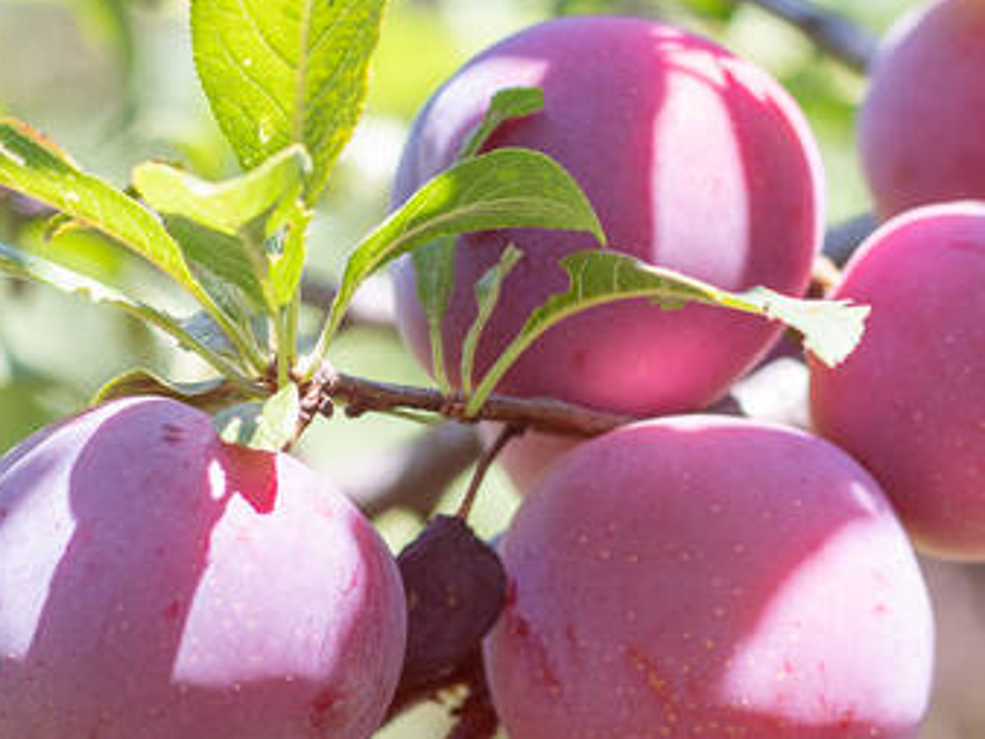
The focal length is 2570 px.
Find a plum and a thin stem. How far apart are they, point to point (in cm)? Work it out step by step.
Plum: at (156, 632), depth ≈ 25.4 cm
Thin stem: at (486, 468), depth ≈ 30.8 cm
Gap across the image ≈ 3.9 cm
Depth gap = 30.8 − 25.4 = 5.4 cm
Distance = √(gap across the image² + depth gap²) = √(3.9² + 5.4²) = 6.7 cm
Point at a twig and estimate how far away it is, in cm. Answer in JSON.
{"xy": [457, 404], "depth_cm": 28.9}
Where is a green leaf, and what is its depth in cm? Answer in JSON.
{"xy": [676, 293], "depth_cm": 27.6}
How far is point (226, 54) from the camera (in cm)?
26.8
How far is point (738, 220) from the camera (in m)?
0.309
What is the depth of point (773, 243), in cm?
31.5
